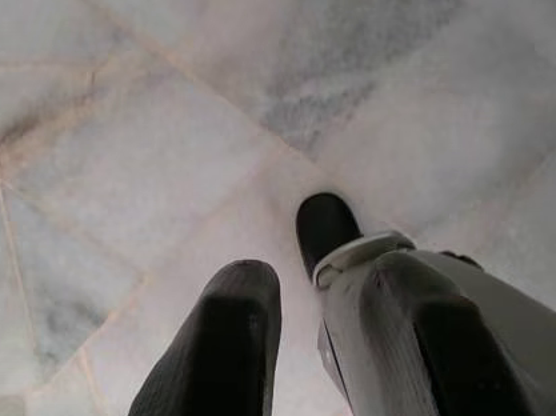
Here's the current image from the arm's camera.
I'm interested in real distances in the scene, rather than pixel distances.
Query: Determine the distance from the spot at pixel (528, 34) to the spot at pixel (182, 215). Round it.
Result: Approx. 18 in.
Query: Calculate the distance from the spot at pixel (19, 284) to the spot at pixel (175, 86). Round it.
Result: Approx. 12 in.
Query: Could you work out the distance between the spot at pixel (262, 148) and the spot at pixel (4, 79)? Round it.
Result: Approx. 13 in.
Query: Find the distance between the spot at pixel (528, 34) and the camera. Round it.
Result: Approx. 24 in.
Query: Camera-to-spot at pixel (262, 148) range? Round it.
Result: Approx. 25 in.
